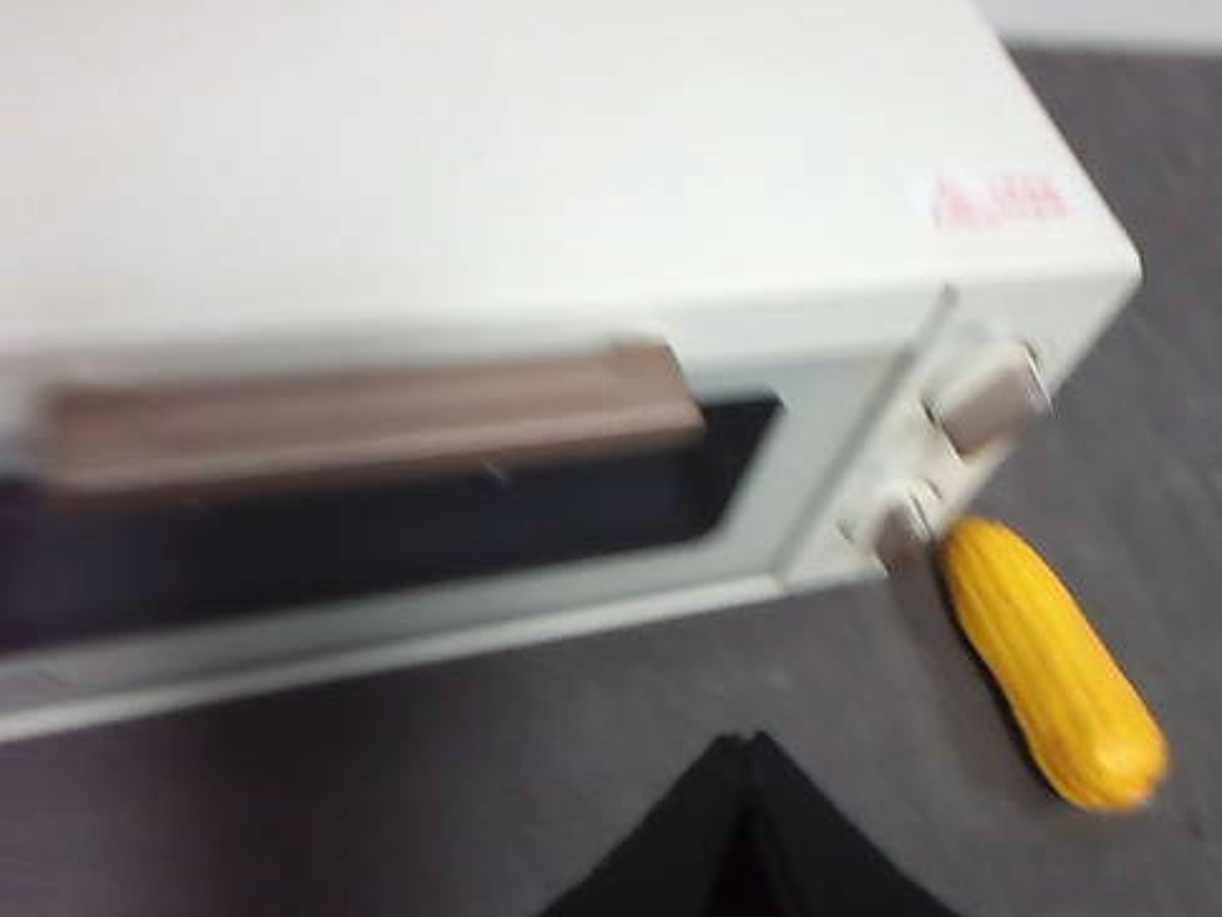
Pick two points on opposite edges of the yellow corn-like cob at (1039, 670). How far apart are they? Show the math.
True span ~ 4.3 cm
Opposite edges: (1005, 694), (1095, 634)
Span in pixels = sqrt((1095 - 1005)**2 + (694 - 634)**2) = 108 px
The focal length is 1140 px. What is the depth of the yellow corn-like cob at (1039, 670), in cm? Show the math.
Depth = focal length * true span / span in pixels = 1140 * 4.3 / 108 = 45.4 cm
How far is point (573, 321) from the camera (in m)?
0.27
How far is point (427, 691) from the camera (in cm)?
41.9
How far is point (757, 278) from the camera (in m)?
0.28
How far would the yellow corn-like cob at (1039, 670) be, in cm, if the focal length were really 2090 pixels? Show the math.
Depth = focal length * true span / span in pixels = 2090 * 4.3 / 108 = 83.2 cm
